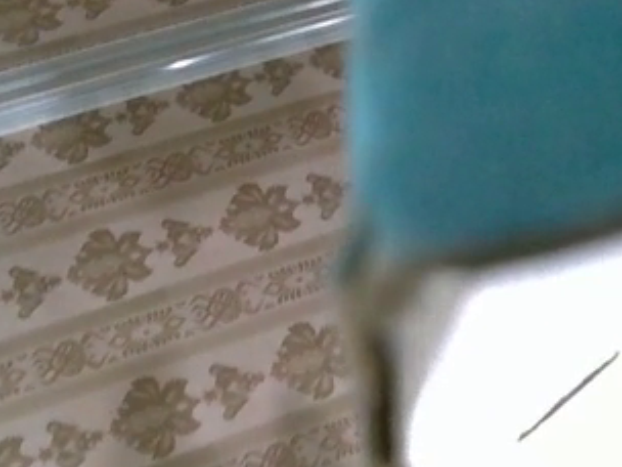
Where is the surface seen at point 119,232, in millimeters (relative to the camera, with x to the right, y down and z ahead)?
(-167, 0, 721)

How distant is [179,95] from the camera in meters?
0.780

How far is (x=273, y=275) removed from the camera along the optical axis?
2.310 feet

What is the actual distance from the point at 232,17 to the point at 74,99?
0.545 feet

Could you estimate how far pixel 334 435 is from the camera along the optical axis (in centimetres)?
64.6

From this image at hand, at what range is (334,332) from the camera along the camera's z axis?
0.682 m

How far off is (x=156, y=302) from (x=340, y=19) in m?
0.330

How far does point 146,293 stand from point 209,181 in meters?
0.119

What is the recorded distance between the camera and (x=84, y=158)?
75.1 cm

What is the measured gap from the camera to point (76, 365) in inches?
26.46

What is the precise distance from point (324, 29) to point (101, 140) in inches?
9.42

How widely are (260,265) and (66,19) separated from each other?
274 millimetres

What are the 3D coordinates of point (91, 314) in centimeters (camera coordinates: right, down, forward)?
(-18.5, 6.9, 69.1)

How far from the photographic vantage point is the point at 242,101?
0.778 meters

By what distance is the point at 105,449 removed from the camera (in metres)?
0.644

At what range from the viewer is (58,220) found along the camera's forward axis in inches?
28.58

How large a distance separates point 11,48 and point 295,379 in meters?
0.384

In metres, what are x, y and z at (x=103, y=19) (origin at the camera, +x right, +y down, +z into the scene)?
(-0.184, -0.191, 0.736)
